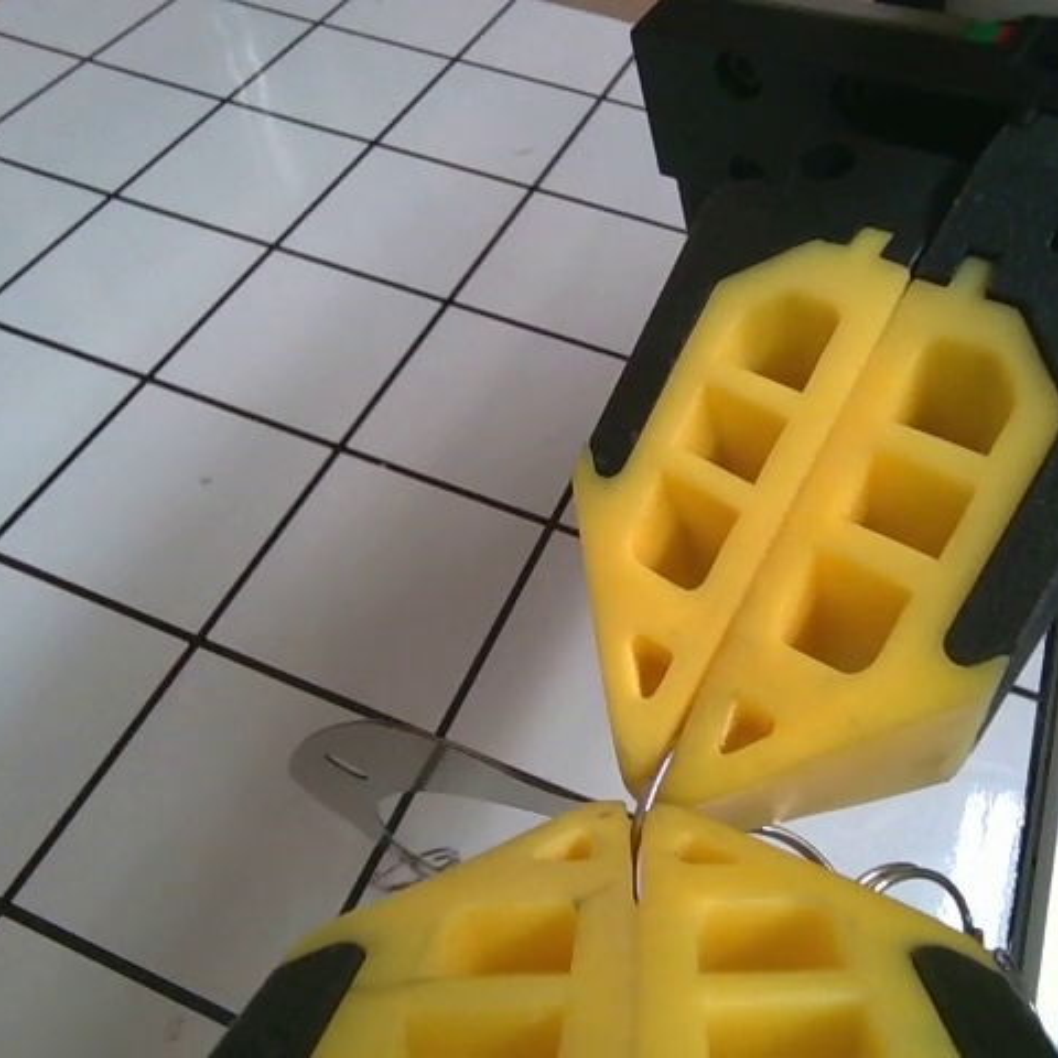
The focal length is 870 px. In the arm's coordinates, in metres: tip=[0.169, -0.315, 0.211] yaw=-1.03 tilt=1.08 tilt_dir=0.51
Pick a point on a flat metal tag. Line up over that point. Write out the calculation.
Flat metal tag: pixel (391, 768)
Where the gripper would land: (587, 1043)
Offset right in the image ≈ -0.070 m
Offset up in the image ≈ 0.082 m
Image right, in the arm's axes = (cos(yaw), sin(yaw)) = (cos(-1.03), sin(-1.03)) = (0.515, -0.857)
Image up, in the arm's axes = (-sin(yaw), cos(yaw)) = (0.857, 0.515)
Move = offset right * image right + offset up * image up = -0.070 * (0.515, -0.857) + 0.082 * (0.857, 0.515) = (0.034, 0.102) m
New position = tip + move = (0.169, -0.315) + (0.034, 0.102) = (0.203, -0.213) m
Length of the move = sqrt(0.034^2 + 0.102^2) = 0.108 m
Lined up already (within 0.02 m)? 0.108 >= 0.02, so no
